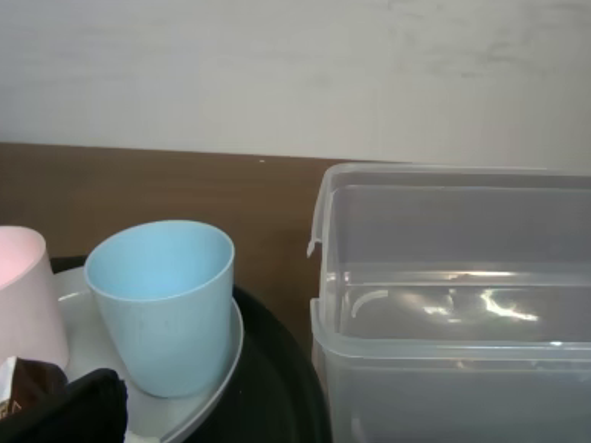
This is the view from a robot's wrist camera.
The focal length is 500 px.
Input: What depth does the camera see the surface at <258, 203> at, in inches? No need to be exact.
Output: roughly 21 in
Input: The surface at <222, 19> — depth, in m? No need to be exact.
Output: roughly 0.57 m
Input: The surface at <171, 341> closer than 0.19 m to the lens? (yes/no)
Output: no
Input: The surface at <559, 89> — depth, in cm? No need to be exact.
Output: roughly 53 cm
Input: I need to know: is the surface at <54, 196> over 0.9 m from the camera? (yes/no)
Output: no
